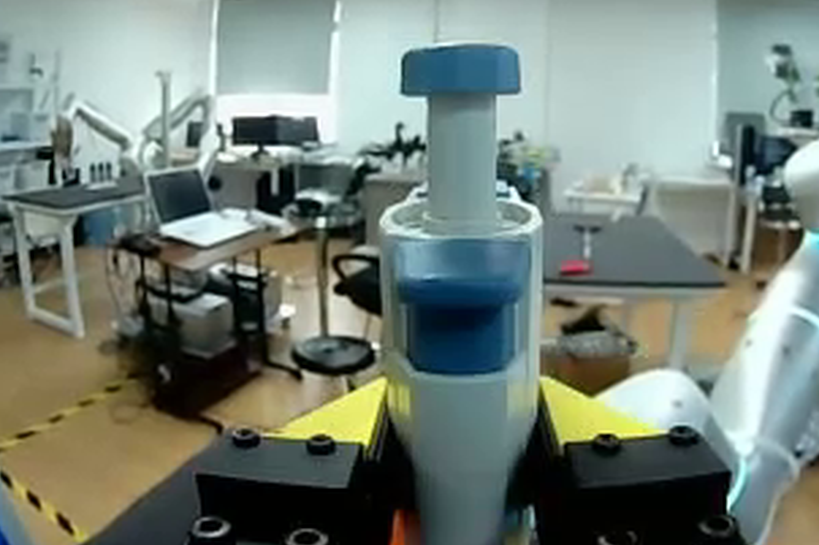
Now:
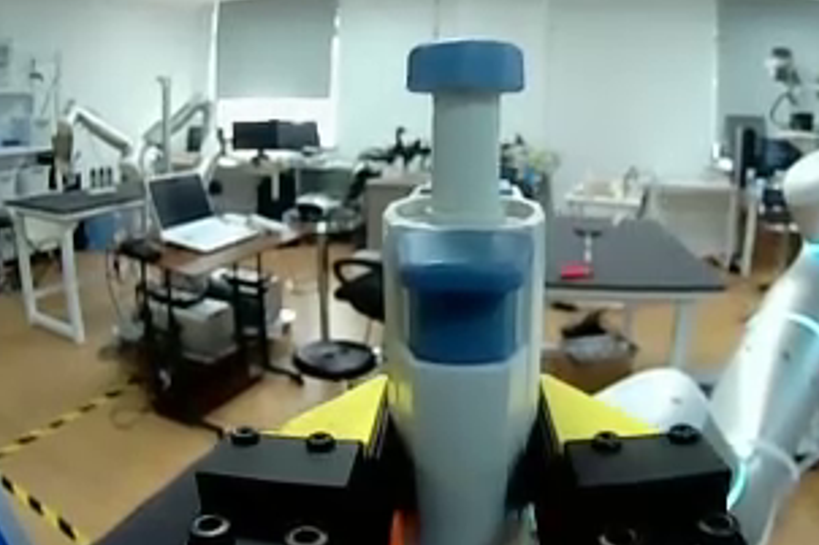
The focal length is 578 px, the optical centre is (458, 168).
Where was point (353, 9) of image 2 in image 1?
[353, 4]
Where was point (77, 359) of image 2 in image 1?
[76, 354]
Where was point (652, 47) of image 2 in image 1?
[652, 44]
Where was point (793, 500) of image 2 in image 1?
[792, 496]
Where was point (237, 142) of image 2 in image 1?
[236, 137]
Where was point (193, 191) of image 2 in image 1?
[193, 186]
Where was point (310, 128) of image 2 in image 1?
[310, 124]
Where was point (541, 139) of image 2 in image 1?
[540, 134]
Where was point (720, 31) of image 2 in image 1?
[719, 28]
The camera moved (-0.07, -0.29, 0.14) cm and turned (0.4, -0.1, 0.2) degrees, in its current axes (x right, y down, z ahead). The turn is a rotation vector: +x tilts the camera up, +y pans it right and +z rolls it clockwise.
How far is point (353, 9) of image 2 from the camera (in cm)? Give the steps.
Same point in image 1: (353, 4)
Lens distortion: small
Corrected for the turn = (353, 4) rotated by (-0.4, 0.1, -0.2) degrees = (354, 9)
Disparity in x = 354 - 353 = 1 px, too small to triangulate
Depth by eye ≈ 558.5 cm
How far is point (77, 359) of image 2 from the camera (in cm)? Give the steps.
Same point in image 1: (76, 354)
Lens distortion: too large to triangulate
Depth by eye ≈ 238.5 cm
